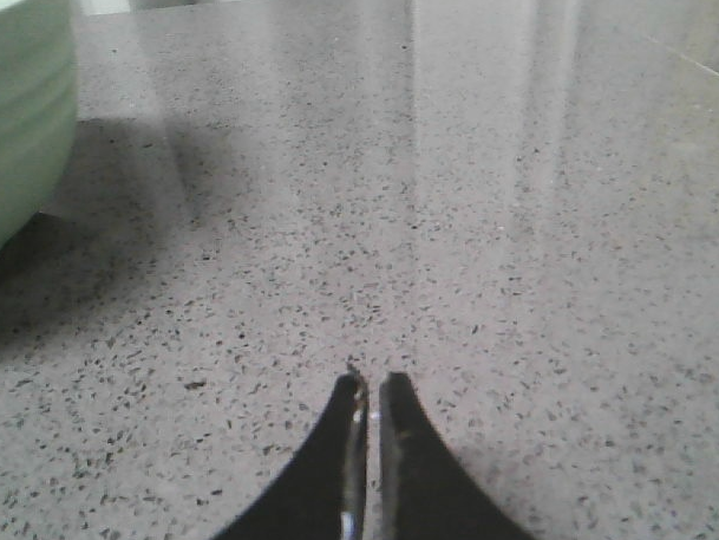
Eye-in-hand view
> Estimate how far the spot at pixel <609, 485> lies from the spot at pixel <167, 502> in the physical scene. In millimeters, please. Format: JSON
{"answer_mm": 109}
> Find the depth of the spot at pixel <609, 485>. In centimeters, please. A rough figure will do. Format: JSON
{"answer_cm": 14}
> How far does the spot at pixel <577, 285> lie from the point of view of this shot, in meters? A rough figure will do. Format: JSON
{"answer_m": 0.20}
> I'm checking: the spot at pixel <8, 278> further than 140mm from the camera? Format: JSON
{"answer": true}
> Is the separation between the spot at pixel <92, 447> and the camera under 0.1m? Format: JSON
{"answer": false}
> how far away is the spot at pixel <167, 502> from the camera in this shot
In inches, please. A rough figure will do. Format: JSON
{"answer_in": 6}
